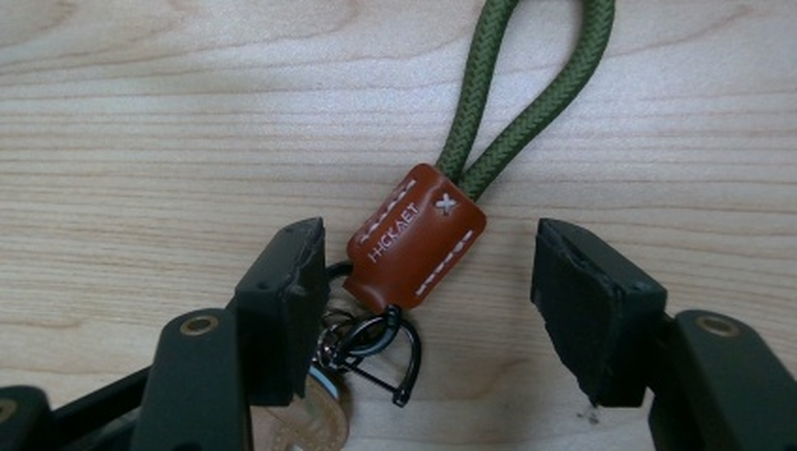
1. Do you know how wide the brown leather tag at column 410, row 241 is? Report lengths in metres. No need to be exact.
0.02 m.
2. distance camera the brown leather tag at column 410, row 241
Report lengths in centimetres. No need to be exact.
10 cm.
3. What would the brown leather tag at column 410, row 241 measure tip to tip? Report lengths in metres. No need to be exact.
0.04 m.
